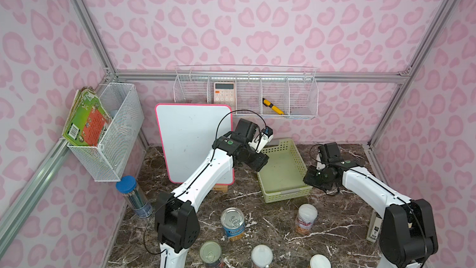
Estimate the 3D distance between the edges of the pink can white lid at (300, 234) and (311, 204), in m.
0.14
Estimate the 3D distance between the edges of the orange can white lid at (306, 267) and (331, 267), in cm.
8.0
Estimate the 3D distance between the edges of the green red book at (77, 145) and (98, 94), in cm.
17.7
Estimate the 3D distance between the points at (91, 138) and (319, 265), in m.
0.85
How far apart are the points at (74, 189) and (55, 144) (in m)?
0.17
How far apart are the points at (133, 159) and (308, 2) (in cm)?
100.6
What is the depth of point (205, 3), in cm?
80.0
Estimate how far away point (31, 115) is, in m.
0.62
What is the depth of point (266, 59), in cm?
94.5
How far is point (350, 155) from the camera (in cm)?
119.0
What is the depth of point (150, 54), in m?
0.92
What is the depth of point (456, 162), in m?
0.79
